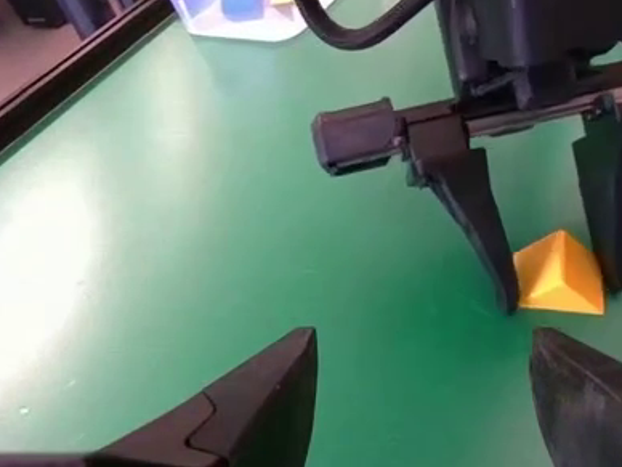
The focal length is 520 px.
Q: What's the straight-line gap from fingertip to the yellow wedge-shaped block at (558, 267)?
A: Looks like 12.9 cm.
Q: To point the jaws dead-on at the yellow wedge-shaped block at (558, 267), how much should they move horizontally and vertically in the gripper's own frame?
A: Go 6.4 cm to the right and 2.1 cm down.
